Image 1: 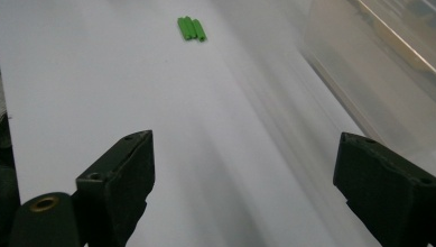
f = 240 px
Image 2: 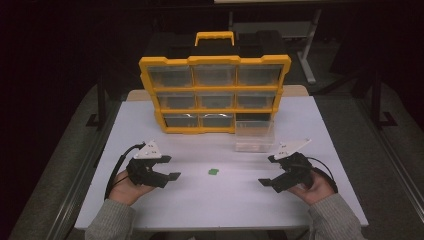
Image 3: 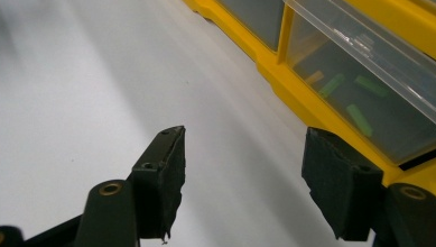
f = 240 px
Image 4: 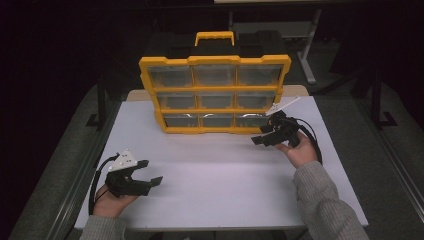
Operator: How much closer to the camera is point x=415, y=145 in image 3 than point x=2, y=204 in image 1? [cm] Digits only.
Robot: 9.7
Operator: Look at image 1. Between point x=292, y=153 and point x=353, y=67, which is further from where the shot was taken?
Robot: point x=353, y=67
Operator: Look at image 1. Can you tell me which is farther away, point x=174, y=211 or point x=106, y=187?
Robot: point x=174, y=211
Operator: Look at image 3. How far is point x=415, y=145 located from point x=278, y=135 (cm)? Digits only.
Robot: 9.3
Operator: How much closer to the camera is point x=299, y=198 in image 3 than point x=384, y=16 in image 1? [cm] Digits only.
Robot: 3.0
